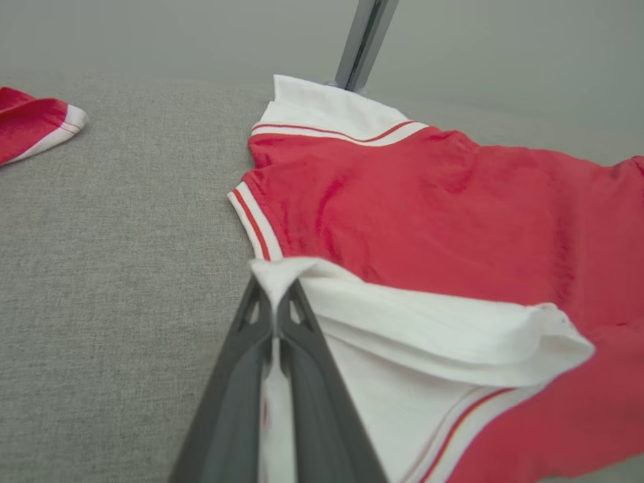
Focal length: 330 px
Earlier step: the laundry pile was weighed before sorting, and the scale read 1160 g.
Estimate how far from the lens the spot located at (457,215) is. 0.242 meters, roughly.
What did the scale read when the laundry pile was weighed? 1160 g
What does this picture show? A dark two-fingered gripper is holding the white part of a red and white piece of clothing, with more red and white fabric at the left edge.
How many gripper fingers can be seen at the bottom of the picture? There are two gripper fingers.
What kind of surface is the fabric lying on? It is lying on a plain grey surface that looks like woven cloth.
